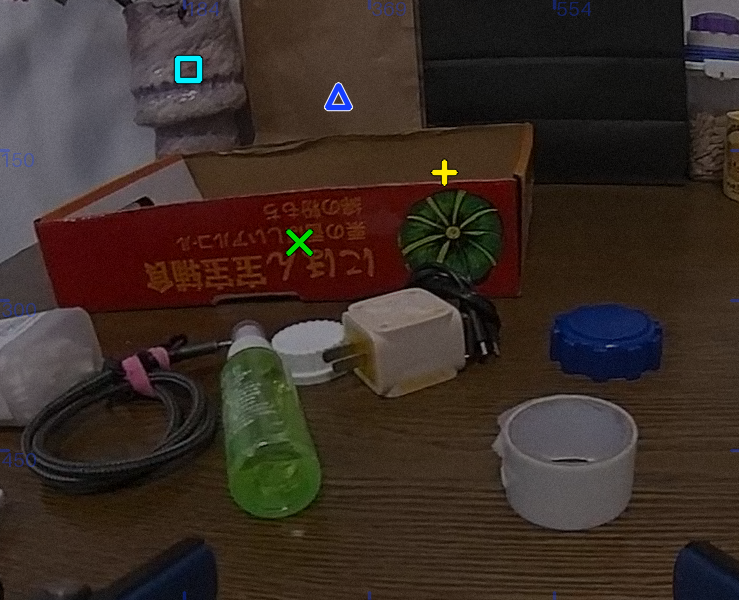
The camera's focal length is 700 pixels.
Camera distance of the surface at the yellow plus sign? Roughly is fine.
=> Around 60 centimeters.
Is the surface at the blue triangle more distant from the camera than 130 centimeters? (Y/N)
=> N.
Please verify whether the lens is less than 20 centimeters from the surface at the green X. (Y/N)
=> N.
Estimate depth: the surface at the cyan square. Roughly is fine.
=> Around 72 centimeters.
